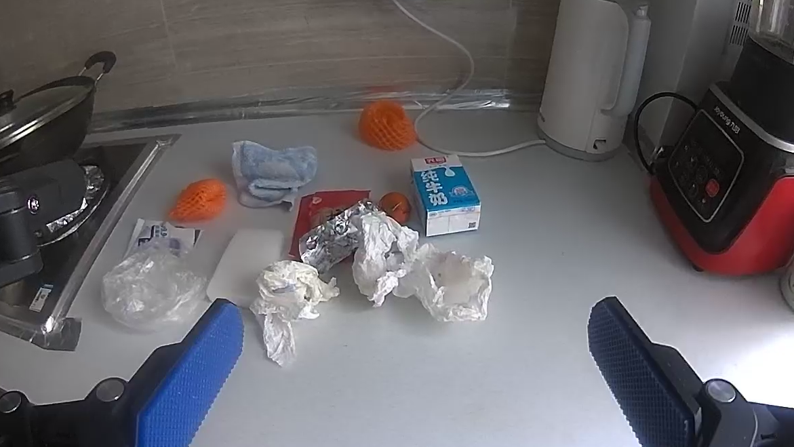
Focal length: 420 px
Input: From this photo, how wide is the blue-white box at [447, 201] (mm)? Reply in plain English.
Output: The width across the blue-white box at [447, 201] works out to 71 mm.
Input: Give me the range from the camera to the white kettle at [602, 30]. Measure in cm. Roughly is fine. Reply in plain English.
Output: From the viewpoint of this photo, the white kettle at [602, 30] is 49 cm away.
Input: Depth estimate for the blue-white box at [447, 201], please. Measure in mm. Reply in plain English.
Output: Along the camera's viewing axis, the blue-white box at [447, 201] is 470 mm out.
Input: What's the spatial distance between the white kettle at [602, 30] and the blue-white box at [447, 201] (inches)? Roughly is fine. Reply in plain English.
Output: The white kettle at [602, 30] and the blue-white box at [447, 201] sit about 12 in from each other.
